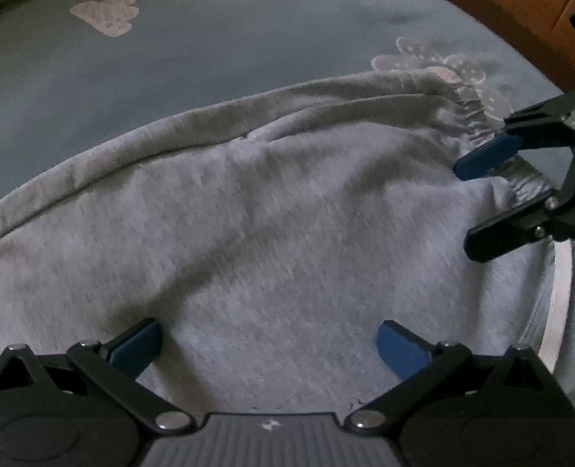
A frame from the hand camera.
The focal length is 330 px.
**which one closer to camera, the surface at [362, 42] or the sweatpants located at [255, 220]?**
The sweatpants located at [255, 220].

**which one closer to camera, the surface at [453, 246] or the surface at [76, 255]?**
The surface at [76, 255].

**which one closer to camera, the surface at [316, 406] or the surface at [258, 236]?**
The surface at [316, 406].

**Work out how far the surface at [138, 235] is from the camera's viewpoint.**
14.2 centimeters.

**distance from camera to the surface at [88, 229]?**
14.0 centimeters.

